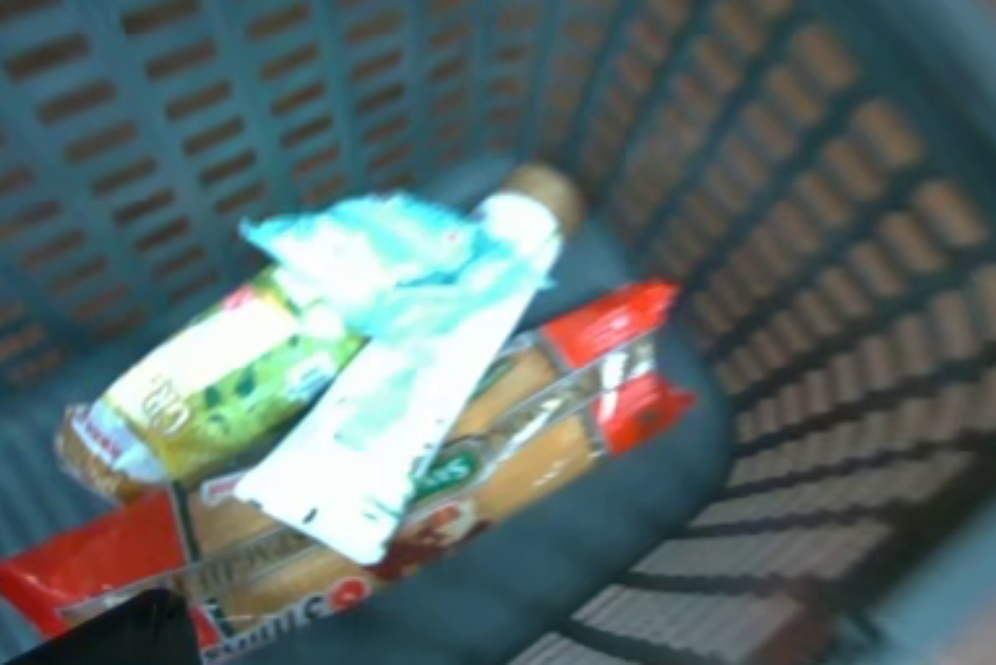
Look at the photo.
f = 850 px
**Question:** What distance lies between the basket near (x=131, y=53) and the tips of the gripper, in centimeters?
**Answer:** 27.1 cm

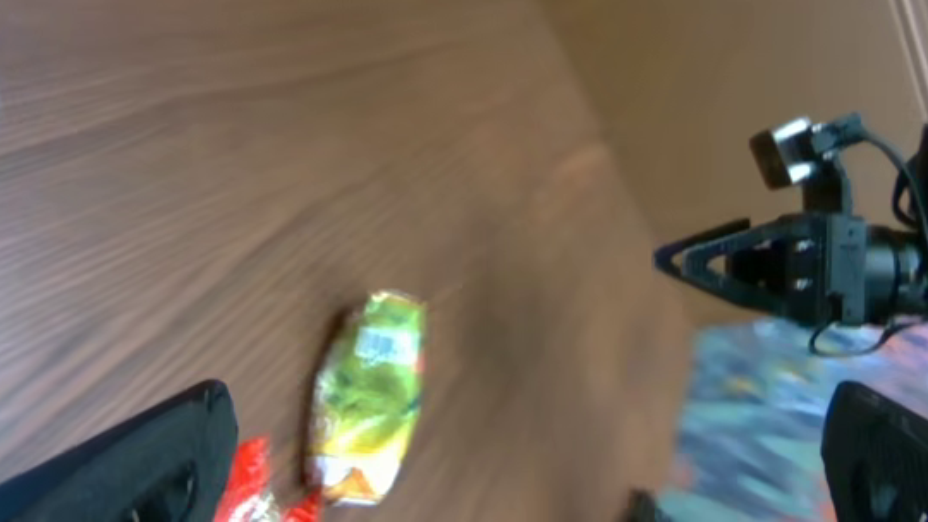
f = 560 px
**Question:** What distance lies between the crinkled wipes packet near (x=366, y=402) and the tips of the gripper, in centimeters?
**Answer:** 29.0 cm

